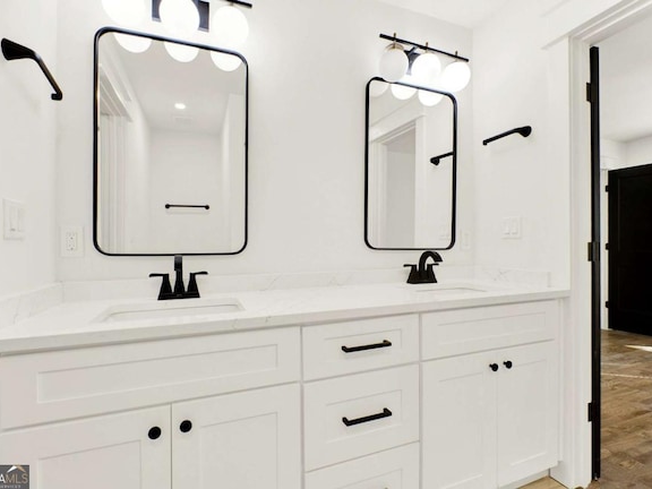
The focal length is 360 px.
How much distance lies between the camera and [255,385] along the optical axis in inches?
42.6

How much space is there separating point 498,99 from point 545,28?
0.37 m

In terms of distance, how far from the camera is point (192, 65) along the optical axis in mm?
1567

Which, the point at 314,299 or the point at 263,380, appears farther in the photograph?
the point at 314,299

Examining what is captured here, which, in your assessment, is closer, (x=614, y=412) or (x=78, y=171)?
(x=78, y=171)

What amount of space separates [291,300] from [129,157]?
0.90 meters

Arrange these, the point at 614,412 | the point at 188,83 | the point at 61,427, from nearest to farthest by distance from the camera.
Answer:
the point at 61,427, the point at 188,83, the point at 614,412

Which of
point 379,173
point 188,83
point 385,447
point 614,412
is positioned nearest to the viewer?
point 385,447

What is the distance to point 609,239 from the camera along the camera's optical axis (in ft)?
15.2

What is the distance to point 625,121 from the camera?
12.8 ft

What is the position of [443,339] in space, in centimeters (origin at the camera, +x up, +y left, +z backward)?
(-36, -44, -137)

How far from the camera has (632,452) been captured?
1.89 meters

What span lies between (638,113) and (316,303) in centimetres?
423

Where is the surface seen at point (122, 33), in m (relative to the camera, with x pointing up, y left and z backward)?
(0.86, 0.83, -1.45)

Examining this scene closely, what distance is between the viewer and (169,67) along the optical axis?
153 centimetres

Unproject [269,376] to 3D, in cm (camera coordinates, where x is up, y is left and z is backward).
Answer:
(-40, 17, -110)

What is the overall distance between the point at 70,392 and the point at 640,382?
3724mm

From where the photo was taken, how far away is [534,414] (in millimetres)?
1593

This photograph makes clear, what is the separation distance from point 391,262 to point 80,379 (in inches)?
57.5

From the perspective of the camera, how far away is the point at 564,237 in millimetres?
1630

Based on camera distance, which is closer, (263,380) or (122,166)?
(263,380)

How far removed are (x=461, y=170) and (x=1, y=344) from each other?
2.16 metres

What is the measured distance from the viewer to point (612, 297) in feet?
15.1
